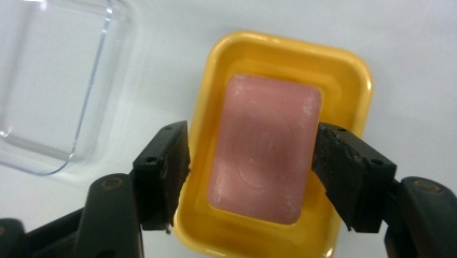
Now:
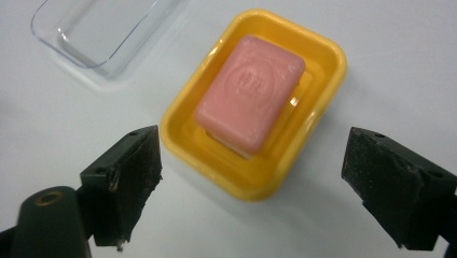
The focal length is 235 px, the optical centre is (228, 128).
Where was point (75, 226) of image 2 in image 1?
on the gripper
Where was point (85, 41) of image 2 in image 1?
[32, 124]
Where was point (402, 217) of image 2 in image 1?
on the gripper
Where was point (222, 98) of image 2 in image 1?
[235, 175]
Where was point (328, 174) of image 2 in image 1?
hidden
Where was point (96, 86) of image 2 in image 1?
[71, 176]
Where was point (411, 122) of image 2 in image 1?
[452, 106]
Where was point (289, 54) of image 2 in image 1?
[298, 89]
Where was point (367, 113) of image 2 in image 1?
[398, 112]
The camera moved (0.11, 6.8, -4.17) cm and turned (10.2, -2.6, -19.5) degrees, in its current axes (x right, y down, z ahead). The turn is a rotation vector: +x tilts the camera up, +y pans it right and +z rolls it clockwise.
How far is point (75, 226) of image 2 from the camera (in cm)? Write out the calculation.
In image 1: it moves with the camera, so can't triangulate
Depth by eye ~ 5.2 cm
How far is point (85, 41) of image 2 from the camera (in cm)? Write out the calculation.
In image 1: (32, 124)
Lens distortion: small
Corrected for the turn = (32, 124) rotated by (-10.2, 2.6, 19.5) degrees = (56, 104)
Shift in y = 104 - 41 = 63 px
Pixels from centre = 104 - 128 = -24 px
Depth = (focal length * move down - pixels from centre * move ahead) / shift = (235 * 6.8 - (-24) * (-4.17)) / 63 = (1598 - 100.08) / 63 = 1497.92 / 63 = 23.8 cm
